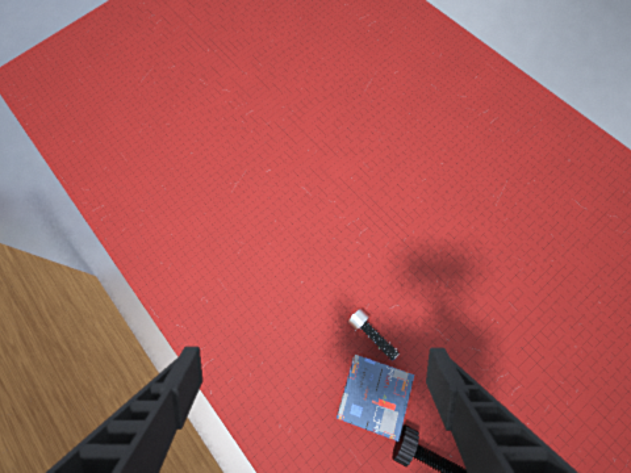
(1) Could you estimate how far the bolt located at [414, 450] is from the camera? [m] Answer in JSON.
Solution: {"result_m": 0.386}
(2) Find the depth of the box located at [375, 397]. [m] Answer in JSON.
Solution: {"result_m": 0.405}
(3) Which is closest to the camera between the spot at pixel [200, 246] and the spot at pixel [342, 47]? Answer in JSON.
Solution: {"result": "spot at pixel [200, 246]"}
(4) Ranking the spot at pixel [109, 222] and the spot at pixel [78, 9] by distance from the camera, which comes out farther? Answer in JSON.
Solution: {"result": "spot at pixel [78, 9]"}
(5) Estimate depth: the spot at pixel [291, 313]. [m] Answer in JSON.
Solution: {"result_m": 0.476}
(6) how far away is the box located at [375, 397] from the bolt located at [414, 450]
[m] Answer in JSON.
Solution: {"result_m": 0.063}
(7) How far off is the spot at pixel [120, 197] from whoever took this picture? [m] Answer in JSON.
Solution: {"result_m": 0.545}
(8) Find the distance between the spot at pixel [625, 242] and the camera. [m] Answer in JSON.
Solution: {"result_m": 0.479}
